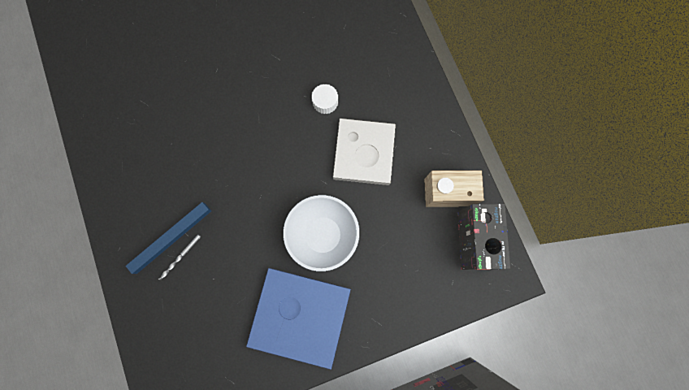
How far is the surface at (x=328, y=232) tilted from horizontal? 0 degrees
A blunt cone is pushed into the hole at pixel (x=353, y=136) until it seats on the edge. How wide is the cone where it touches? 0.016 meters
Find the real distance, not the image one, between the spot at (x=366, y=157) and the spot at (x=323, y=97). 0.107 meters
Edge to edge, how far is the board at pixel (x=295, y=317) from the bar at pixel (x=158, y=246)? 0.118 meters
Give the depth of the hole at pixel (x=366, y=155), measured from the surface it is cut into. 0.005 meters
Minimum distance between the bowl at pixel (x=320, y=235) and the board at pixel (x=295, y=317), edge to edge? 0.020 meters
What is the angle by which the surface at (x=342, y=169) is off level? 0 degrees
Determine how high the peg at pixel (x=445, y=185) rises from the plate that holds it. 0.008 meters
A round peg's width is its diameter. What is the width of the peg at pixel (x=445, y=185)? 0.020 meters
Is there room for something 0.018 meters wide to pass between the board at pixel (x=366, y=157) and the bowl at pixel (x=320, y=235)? yes
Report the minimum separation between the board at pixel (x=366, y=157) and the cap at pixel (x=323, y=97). 0.020 meters
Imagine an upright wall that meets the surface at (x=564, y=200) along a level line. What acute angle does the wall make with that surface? 0 degrees
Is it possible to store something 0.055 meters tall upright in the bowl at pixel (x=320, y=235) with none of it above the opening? no
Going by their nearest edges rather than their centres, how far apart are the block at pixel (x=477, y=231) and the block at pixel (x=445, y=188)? 0.008 meters
